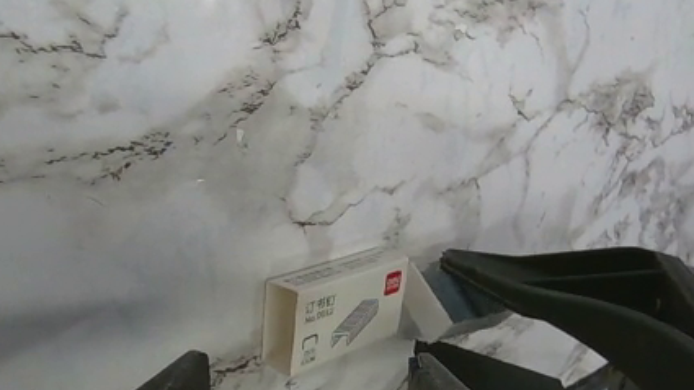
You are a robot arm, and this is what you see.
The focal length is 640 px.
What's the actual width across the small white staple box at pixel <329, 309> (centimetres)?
3.2 centimetres

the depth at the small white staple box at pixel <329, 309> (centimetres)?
20.6 centimetres

